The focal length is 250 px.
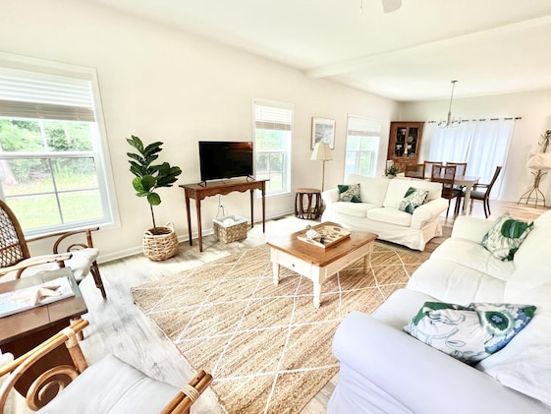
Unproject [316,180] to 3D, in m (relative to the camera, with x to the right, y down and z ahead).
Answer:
(0.87, -0.54, 5.19)

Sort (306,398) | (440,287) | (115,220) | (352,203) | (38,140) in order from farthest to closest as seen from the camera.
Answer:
(352,203) > (115,220) > (38,140) > (440,287) > (306,398)

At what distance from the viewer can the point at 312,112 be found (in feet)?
15.4

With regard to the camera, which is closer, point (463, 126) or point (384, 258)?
point (384, 258)

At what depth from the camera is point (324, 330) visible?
1844mm

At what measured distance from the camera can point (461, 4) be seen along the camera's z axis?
216 cm

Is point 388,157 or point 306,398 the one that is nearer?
point 306,398

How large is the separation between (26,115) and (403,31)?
3781 mm

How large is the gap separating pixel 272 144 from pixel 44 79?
2.78 m

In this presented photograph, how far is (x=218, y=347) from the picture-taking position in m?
1.72

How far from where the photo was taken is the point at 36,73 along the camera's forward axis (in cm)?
230

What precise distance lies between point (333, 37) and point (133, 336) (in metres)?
3.56

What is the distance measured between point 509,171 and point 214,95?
265 inches

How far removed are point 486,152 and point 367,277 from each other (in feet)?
18.7

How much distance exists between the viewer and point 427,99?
661 cm

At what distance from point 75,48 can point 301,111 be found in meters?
3.08

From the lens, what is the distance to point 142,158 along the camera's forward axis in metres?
2.80

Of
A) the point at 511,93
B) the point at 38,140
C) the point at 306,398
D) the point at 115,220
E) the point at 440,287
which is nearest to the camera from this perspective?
the point at 306,398

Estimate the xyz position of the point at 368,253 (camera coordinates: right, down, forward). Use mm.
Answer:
(954, 468, 2523)

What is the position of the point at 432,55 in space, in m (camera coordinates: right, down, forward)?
(2.15, -2.06, 3.36)

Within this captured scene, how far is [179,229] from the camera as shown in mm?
3437

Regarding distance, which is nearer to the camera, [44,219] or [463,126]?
[44,219]

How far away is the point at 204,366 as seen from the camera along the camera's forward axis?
1.58 metres
